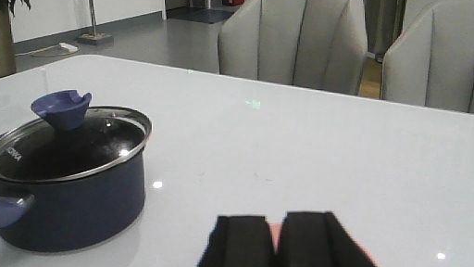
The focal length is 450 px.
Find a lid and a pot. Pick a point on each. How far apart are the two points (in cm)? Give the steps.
Lid: at (38, 152), depth ≈ 46.9 cm
Pot: at (62, 175), depth ≈ 44.0 cm
Gap in the image plane ≈ 4.2 cm
Depth gap = 46.9 - 44.0 = 2.9 cm
Distance = sqrt(gap in the image plane^2 + depth gap^2) = sqrt(4.2^2 + 2.9^2) = 5.1 cm
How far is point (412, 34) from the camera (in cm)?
125.7
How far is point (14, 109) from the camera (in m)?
0.827
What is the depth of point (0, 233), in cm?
48.5
